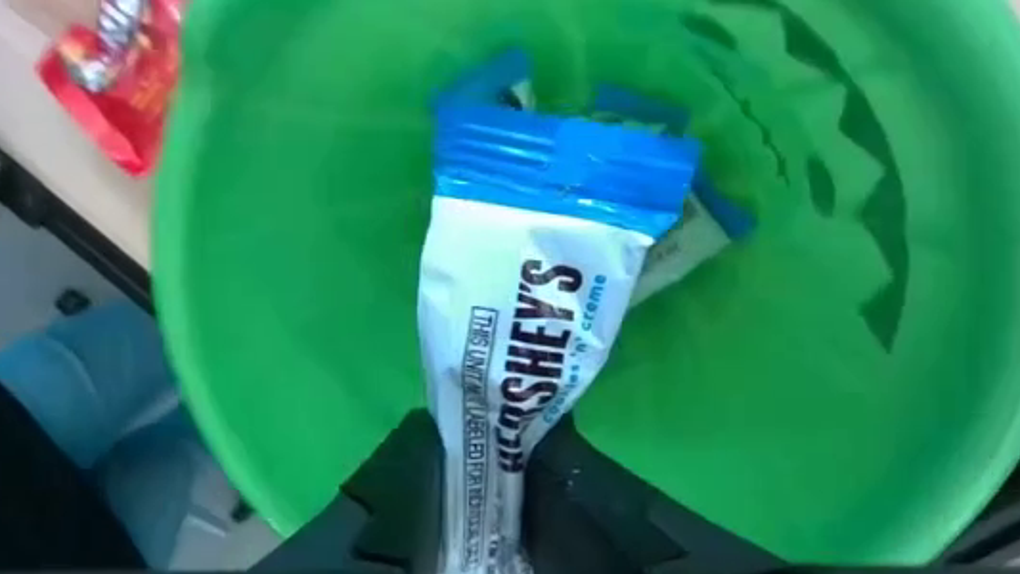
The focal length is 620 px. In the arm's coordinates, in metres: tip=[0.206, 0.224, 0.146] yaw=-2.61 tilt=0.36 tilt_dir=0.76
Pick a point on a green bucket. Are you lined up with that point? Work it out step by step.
Green bucket: at (783, 287)
Where the gripper would land: (495, 445)
Error right in the image ≈ 0.055 m
Error up in the image ≈ 0.006 m
Image right, in the arm's axes = (cos(yaw), sin(yaw)) = (cos(-2.61), sin(-2.61)) = (-0.862, -0.507)
Image up, in the arm's axes = (-sin(yaw), cos(yaw)) = (0.507, -0.862)
Move = error right * image right + error up * image up = 0.055 * (-0.862, -0.507) + 0.006 * (0.507, -0.862) = (-0.044, -0.033) m
New position = tip + move = (0.206, 0.224) + (-0.044, -0.033) = (0.162, 0.191) m
Length of the move = sqrt((-0.044)^2 + (-0.033)^2) = 0.055 m
Lined up (within 0.02 m)? 0.055 >= 0.02, so no
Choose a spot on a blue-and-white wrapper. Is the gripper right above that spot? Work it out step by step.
Blue-and-white wrapper: at (525, 335)
Where the gripper would land: (495, 445)
Error right in the image ≈ 0.006 m
Error up in the image ≈ 0.026 m
Image right, in the arm's axes = (cos(yaw), sin(yaw)) = (cos(-2.61), sin(-2.61)) = (-0.862, -0.507)
Image up, in the arm's axes = (-sin(yaw), cos(yaw)) = (0.507, -0.862)
Move = error right * image right + error up * image up = 0.006 * (-0.862, -0.507) + 0.026 * (0.507, -0.862) = (0.008, -0.025) m
New position = tip + move = (0.206, 0.224) + (0.008, -0.025) = (0.214, 0.199) m
Length of the move = sqrt(0.008^2 + (-0.025)^2) = 0.026 m
Lined up (within 0.02 m)? 0.026 >= 0.02, so no
